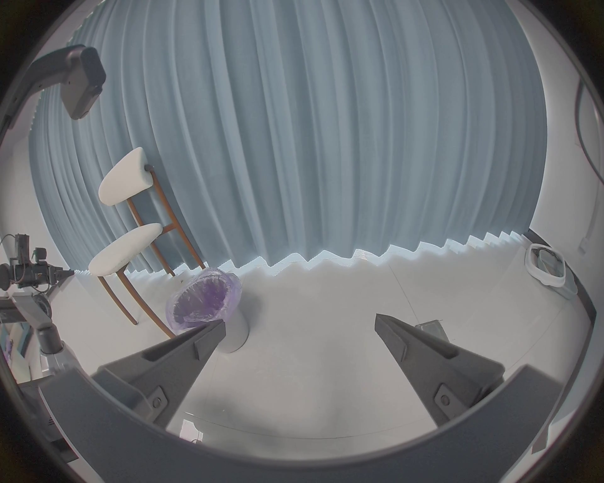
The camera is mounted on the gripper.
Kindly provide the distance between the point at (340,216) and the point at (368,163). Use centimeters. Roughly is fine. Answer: 27 centimeters
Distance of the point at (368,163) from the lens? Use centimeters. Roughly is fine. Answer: 62 centimeters
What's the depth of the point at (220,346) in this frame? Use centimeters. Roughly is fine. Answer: 49 centimeters
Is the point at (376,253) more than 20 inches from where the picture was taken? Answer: Yep
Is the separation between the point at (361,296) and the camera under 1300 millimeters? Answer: Yep
